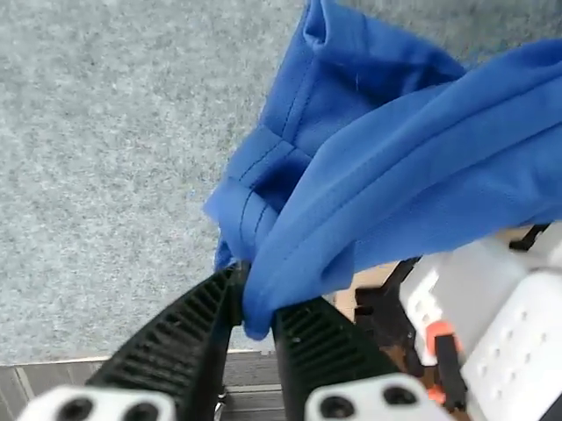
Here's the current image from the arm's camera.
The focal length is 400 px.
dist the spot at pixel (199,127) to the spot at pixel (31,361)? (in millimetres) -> 191
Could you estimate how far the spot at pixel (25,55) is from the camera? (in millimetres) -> 181
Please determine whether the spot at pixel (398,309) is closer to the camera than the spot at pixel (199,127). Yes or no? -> No
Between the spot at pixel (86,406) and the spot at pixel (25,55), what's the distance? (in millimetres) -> 169
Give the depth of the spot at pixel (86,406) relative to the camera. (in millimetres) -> 73
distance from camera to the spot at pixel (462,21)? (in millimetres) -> 169
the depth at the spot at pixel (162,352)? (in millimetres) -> 90
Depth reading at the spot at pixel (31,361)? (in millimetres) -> 255
